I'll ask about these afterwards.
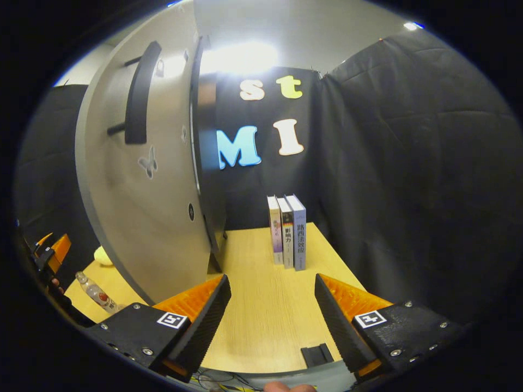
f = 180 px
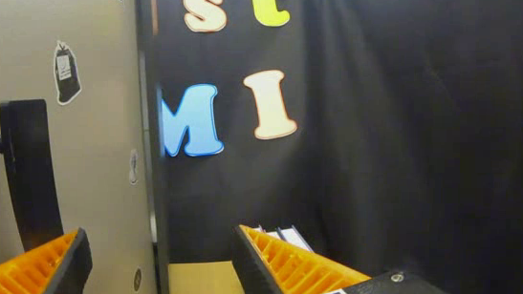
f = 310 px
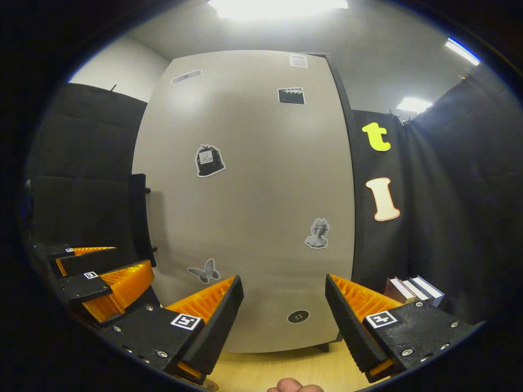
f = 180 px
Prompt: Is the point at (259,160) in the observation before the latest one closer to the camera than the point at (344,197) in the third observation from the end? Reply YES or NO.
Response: NO.

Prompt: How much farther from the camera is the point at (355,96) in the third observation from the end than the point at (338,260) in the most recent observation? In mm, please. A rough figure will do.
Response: 545mm.

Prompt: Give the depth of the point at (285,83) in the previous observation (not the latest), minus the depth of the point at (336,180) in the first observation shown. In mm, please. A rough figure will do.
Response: 229mm.

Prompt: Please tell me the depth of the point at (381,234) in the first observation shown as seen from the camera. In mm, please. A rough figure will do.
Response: 712mm.

